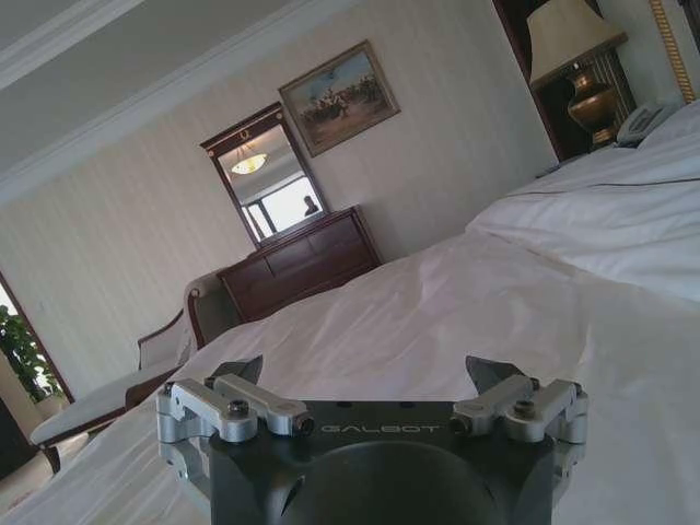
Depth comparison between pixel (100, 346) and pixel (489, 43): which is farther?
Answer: Pixel (100, 346).
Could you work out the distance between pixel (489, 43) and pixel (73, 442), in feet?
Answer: 15.6 feet.
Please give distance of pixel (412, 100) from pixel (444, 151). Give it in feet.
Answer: 1.5 feet.
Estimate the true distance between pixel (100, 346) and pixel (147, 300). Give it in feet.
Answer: 2.2 feet.
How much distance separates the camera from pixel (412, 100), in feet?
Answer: 10.9 feet.
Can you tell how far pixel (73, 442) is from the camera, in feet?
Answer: 12.3 feet.
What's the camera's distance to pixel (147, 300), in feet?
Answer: 12.5 feet.
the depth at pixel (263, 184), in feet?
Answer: 11.6 feet.
